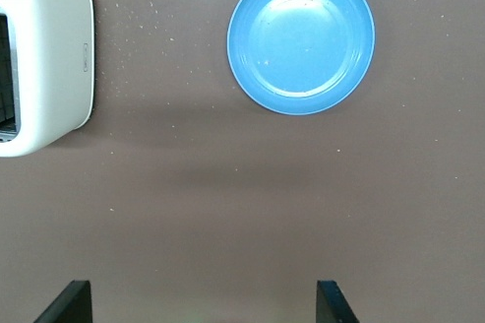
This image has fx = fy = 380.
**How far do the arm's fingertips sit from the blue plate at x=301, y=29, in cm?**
43.8

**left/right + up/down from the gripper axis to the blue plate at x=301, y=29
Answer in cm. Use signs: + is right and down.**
10.9, -18.9

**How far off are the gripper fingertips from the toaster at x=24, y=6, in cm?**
36.0

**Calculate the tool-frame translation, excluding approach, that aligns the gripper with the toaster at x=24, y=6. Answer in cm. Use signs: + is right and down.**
-20.0, -18.2

